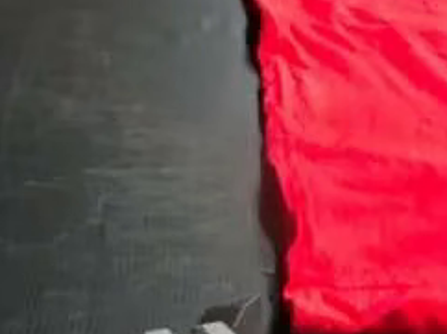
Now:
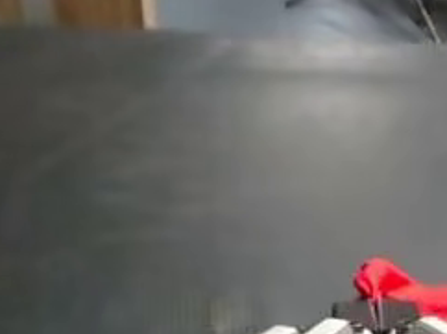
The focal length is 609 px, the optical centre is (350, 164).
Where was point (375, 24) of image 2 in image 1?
hidden
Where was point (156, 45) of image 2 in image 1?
out of view
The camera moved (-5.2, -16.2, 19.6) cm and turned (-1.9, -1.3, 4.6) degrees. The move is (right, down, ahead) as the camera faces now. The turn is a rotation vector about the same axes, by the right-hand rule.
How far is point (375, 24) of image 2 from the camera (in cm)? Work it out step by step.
Match in image 1: hidden, so can't triangulate
Estimated depth ≈ 224.1 cm
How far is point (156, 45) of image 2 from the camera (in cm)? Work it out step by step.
Match in image 1: out of view, so can't triangulate
Estimated depth ≈ 36.6 cm
